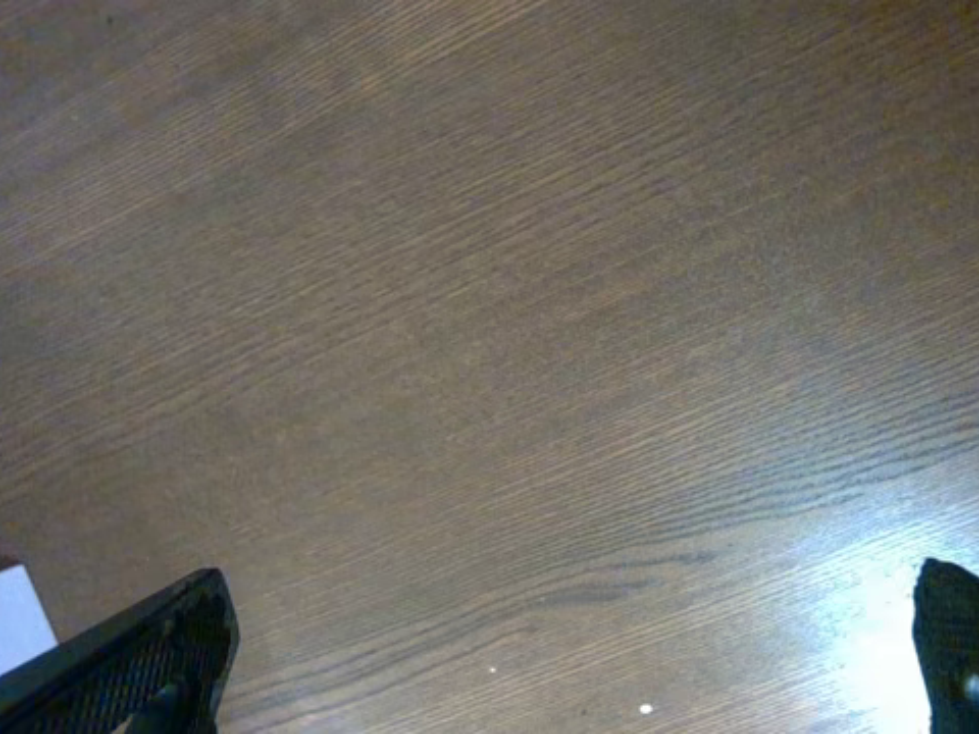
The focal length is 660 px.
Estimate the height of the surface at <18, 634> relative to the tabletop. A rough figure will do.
The surface at <18, 634> is 19 millimeters above the tabletop.
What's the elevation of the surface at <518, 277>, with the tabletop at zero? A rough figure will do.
Measured up from the tabletop, the surface at <518, 277> is at 0 millimeters.
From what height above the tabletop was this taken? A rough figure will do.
The lens's height over the tabletop is 319 millimeters.
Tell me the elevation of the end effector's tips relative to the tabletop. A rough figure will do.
The fingertips are 227 millimeters off the tabletop.
